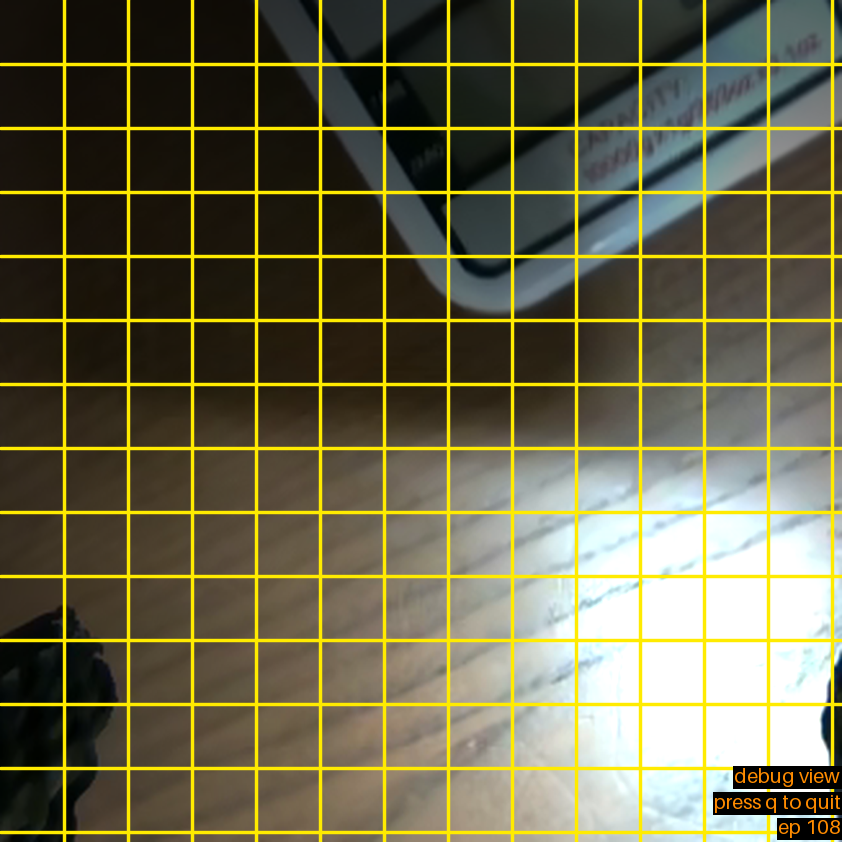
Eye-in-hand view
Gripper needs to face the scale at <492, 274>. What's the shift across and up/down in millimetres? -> Right by 4 millimetres and up by 30 millimetres
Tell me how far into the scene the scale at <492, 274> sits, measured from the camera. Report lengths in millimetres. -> Approximately 130 millimetres
